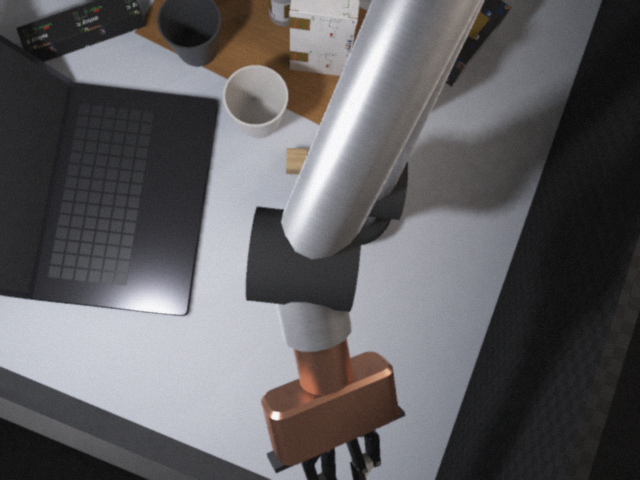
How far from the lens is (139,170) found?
0.895 metres

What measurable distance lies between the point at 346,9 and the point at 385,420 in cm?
51.8

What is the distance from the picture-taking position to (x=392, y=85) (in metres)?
0.371

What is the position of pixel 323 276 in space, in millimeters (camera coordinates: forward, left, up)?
(456, -3, -28)

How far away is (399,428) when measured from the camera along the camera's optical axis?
860mm

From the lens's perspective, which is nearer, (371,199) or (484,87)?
(371,199)

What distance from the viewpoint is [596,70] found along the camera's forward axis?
2.858 ft

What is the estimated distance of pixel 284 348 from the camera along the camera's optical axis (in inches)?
34.33

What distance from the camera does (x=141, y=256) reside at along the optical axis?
0.874 metres

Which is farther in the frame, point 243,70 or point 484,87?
point 484,87

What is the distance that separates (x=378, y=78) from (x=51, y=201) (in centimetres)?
66.7

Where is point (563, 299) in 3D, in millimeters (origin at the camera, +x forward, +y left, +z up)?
(663, -267, -65)

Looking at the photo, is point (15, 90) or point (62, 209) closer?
point (15, 90)

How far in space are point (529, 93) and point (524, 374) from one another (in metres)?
0.481

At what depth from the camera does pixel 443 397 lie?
0.870m

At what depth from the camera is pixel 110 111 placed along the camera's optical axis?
35.73 inches

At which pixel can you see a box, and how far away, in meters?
(80,28), 0.899 meters

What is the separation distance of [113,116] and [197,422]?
46.6 cm
